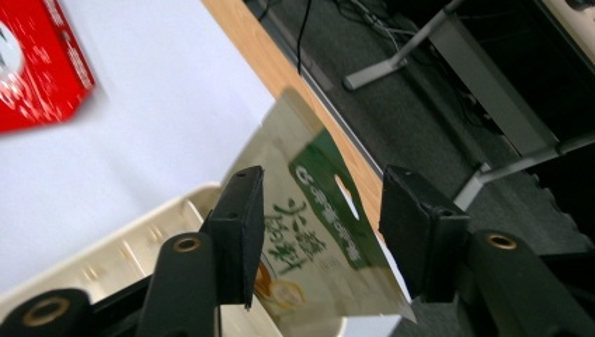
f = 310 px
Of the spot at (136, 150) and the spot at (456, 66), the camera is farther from the spot at (456, 66).
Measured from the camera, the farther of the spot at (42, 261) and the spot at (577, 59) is the spot at (577, 59).
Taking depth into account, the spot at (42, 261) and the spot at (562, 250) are 2309 millimetres apart.
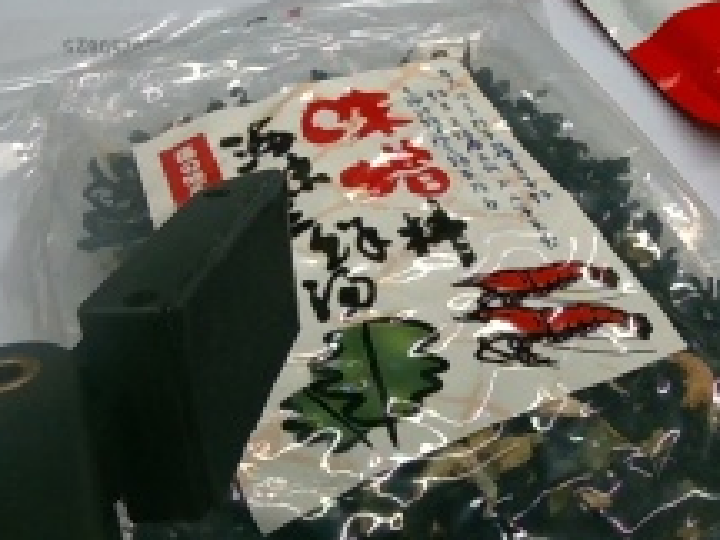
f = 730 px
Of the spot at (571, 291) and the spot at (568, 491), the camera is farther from the spot at (571, 291).
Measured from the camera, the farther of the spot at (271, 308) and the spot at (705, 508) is the spot at (705, 508).
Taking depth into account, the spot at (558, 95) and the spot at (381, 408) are 128 millimetres apart.
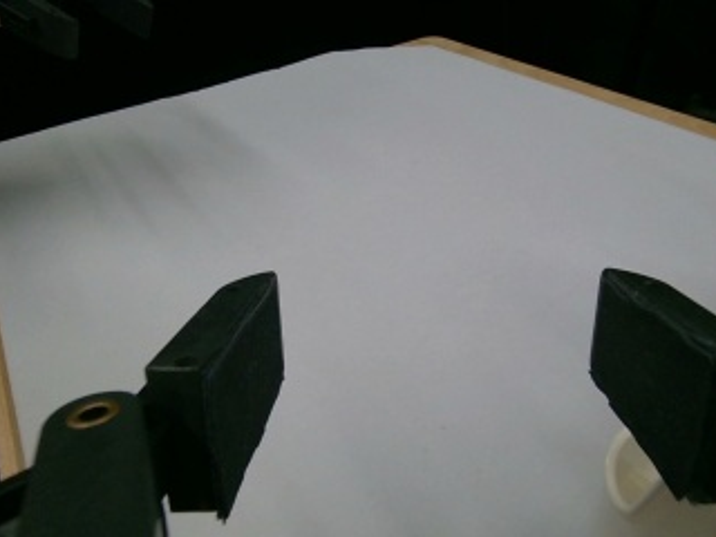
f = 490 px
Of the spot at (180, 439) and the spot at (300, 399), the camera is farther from the spot at (300, 399).
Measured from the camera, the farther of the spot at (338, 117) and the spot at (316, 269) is the spot at (338, 117).
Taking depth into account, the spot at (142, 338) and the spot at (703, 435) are 264 millimetres apart.
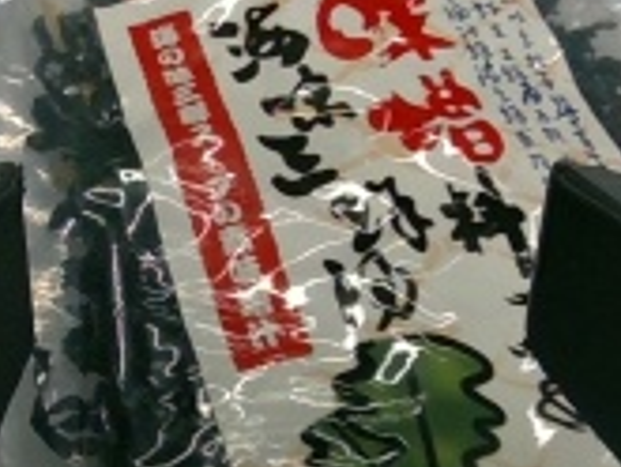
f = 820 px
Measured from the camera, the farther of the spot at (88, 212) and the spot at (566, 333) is the spot at (88, 212).
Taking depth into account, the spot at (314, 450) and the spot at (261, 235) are 39 millimetres apart.
